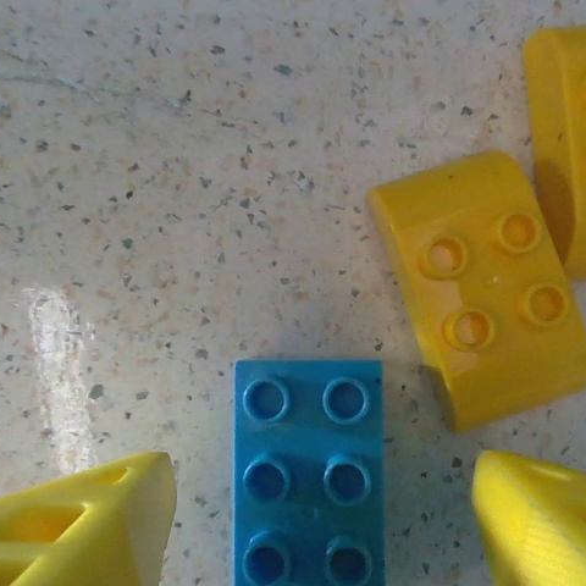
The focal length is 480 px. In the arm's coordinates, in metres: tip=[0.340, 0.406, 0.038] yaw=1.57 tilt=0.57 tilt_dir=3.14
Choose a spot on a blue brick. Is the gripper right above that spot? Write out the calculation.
Blue brick: at (308, 469)
Spot straight below the gripper: (322, 470)
Offset right in the picture ≈ -0.003 m
Offset up in the picture ≈ 0.000 m
Picture right, in the arm's axes = (cos(yaw), sin(yaw)) = (cos(1.57), sin(1.57)) = (0.001, 1.000)
Picture up, in the arm's axes = (-sin(yaw), cos(yaw)) = (-1.000, 0.001)
Move = offset right × picture right + offset up × picture up = -0.003 × (0.001, 1.000) + 0.000 × (-1.000, 0.001) = (0.000, -0.003) m
New position = tip + move = (0.340, 0.406) + (0.000, -0.003) = (0.340, 0.403) m
Length of the move = √(0.000² + (-0.003)²) = 0.003 m
Lined up (within 0.02 m)? 0.003 < 0.02, so yes
